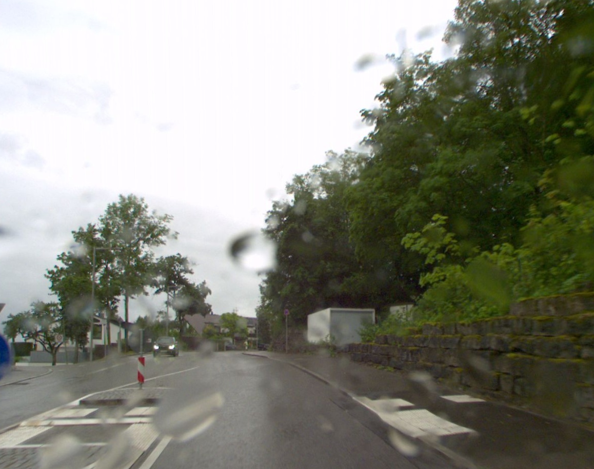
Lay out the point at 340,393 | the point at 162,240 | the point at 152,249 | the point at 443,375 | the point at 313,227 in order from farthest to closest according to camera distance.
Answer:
the point at 162,240, the point at 152,249, the point at 313,227, the point at 443,375, the point at 340,393

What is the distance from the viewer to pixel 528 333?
896 cm

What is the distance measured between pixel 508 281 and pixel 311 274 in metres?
25.2

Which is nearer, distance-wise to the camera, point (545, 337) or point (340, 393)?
point (545, 337)

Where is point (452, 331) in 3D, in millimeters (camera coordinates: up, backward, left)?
(-2433, -12337, -3883)

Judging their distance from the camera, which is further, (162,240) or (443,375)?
(162,240)

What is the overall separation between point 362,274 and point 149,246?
21.2 metres

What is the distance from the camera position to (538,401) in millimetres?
7950

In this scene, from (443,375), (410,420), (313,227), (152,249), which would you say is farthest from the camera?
(152,249)

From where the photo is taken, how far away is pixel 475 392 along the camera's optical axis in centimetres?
971

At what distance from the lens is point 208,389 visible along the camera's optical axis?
1186 centimetres

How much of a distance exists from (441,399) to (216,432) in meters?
4.43

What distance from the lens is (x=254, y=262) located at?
130 feet

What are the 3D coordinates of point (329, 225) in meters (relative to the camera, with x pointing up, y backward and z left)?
(0.50, -37.59, -2.36)

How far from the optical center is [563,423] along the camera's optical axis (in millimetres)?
6507

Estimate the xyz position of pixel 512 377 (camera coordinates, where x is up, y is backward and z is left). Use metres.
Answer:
(-2.60, -8.93, -3.96)

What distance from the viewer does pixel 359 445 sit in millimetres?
6012

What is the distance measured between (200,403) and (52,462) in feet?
18.0

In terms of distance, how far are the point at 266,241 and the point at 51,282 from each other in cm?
3640

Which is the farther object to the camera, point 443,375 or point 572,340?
point 443,375

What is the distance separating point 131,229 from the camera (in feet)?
154

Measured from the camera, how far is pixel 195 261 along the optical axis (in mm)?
69317

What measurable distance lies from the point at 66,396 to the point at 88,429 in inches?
15.6
